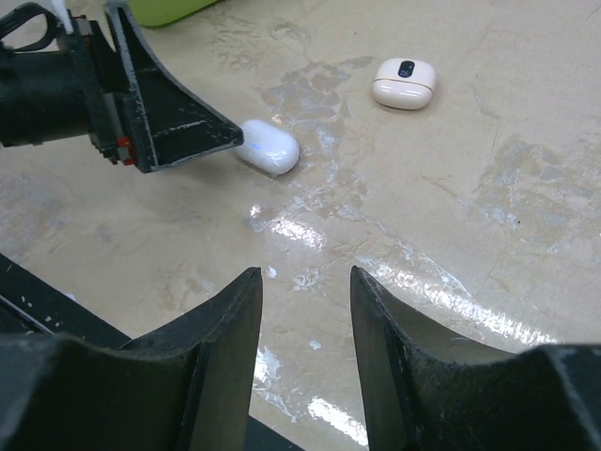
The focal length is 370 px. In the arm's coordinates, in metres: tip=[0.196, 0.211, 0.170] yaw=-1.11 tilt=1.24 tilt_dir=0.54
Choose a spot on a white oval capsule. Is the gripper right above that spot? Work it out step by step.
White oval capsule: at (269, 149)
Where the gripper would land: (351, 321)
Gap right in the picture ≈ -0.061 m
Gap up in the picture ≈ 0.144 m
Picture right, in the arm's axes = (cos(yaw), sin(yaw)) = (cos(-1.11), sin(-1.11)) = (0.445, -0.896)
Picture up, in the arm's axes = (-sin(yaw), cos(yaw)) = (0.896, 0.445)
Move = gap right × picture right + gap up × picture up = -0.061 × (0.445, -0.896) + 0.144 × (0.896, 0.445) = (0.102, 0.119) m
New position = tip + move = (0.196, 0.211) + (0.102, 0.119) = (0.298, 0.330) m
Distance to move = √(0.102² + 0.119²) = 0.157 m
Lined up (within 0.02 m)? 0.157 ≥ 0.02, so no
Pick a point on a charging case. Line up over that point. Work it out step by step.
Charging case: at (404, 85)
Where the gripper would land: (351, 321)
Gap right in the picture ≈ 0.058 m
Gap up in the picture ≈ 0.192 m
Picture right, in the arm's axes = (cos(yaw), sin(yaw)) = (cos(-1.11), sin(-1.11)) = (0.445, -0.896)
Picture up, in the arm's axes = (-sin(yaw), cos(yaw)) = (0.896, 0.445)
Move = gap right × picture right + gap up × picture up = 0.058 × (0.445, -0.896) + 0.192 × (0.896, 0.445) = (0.198, 0.033) m
New position = tip + move = (0.196, 0.211) + (0.198, 0.033) = (0.394, 0.244) m
Distance to move = √(0.198² + 0.033²) = 0.201 m
Lined up already (within 0.02 m)? 0.201 ≥ 0.02, so no
